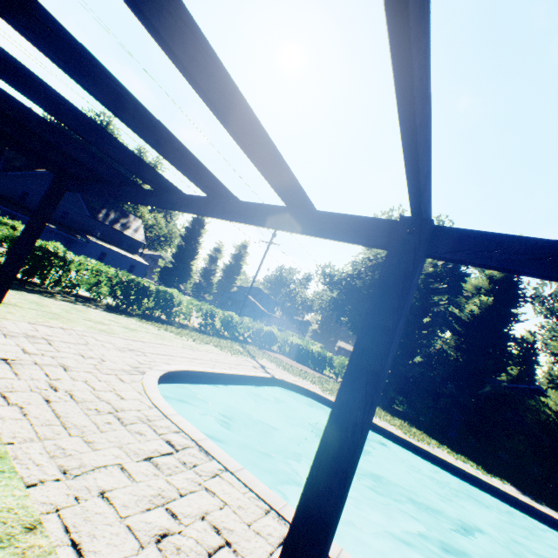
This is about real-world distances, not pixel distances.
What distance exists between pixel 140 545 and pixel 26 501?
3.57 ft

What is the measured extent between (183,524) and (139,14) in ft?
13.2

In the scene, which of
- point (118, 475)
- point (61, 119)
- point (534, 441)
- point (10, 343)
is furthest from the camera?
point (534, 441)

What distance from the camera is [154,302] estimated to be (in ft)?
54.6

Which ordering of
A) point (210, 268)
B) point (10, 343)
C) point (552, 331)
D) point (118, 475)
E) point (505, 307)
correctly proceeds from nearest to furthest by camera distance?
point (118, 475), point (10, 343), point (505, 307), point (552, 331), point (210, 268)

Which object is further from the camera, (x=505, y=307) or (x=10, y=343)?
(x=505, y=307)

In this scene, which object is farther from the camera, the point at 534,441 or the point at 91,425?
the point at 534,441

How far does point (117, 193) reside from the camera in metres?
3.08

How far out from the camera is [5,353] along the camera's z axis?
4949 millimetres

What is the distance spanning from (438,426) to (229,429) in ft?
57.3

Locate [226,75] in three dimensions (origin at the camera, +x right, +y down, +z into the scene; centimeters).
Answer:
(-23, -88, 121)

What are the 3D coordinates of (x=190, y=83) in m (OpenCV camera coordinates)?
(-0.36, -0.79, 1.13)

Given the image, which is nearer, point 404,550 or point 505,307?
point 404,550

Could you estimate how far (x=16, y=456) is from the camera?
2908 mm

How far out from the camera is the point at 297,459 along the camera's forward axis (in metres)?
12.8

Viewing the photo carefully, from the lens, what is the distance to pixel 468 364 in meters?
16.7

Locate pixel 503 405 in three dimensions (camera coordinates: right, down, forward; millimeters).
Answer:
(13252, 7488, 16469)

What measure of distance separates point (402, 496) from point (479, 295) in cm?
1351

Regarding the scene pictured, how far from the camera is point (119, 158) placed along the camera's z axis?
2.40m

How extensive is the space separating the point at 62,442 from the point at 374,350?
4059 millimetres

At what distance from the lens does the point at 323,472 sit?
122 centimetres

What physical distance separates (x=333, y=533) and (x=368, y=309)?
3.24 feet

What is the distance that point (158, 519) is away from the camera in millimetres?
2863
